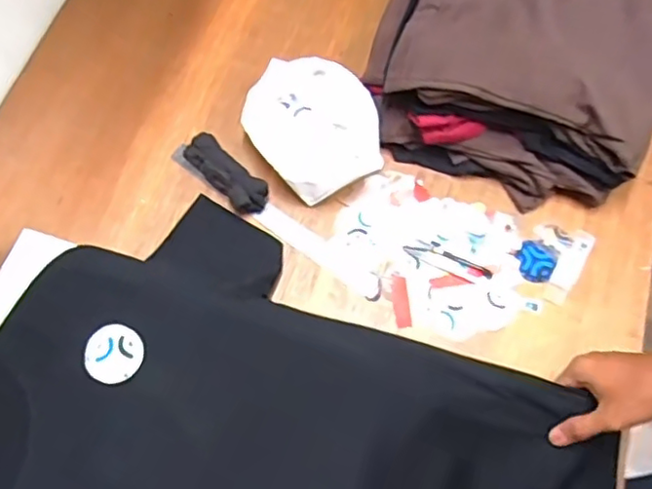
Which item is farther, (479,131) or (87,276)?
(479,131)

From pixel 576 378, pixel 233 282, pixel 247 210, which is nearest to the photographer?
pixel 576 378

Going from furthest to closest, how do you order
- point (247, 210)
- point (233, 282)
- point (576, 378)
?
point (247, 210)
point (233, 282)
point (576, 378)

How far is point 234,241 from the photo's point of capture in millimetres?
767

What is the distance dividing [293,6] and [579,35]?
16.49 inches

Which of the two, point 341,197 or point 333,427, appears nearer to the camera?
point 333,427

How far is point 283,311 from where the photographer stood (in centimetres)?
66.3

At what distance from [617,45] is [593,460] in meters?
0.587

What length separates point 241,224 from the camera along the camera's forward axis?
783 millimetres

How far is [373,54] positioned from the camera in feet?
2.685

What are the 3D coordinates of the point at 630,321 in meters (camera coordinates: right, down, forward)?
(0.359, 0.092, 0.729)

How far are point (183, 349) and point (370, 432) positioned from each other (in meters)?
0.214

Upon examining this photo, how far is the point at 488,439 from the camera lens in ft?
2.080

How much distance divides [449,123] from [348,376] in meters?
0.339

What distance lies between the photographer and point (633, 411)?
56.4 centimetres

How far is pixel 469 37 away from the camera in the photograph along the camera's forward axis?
29.63 inches

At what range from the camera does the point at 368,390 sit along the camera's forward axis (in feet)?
2.106

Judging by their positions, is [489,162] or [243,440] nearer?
[243,440]

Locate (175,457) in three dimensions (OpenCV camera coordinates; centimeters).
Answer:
(-15.2, 21.6, 62.2)

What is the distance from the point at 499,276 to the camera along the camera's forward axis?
745 millimetres

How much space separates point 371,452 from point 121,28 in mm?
721

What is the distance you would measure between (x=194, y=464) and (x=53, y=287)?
0.235 m

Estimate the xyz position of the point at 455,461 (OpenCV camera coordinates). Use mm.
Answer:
(135, 226, 641)
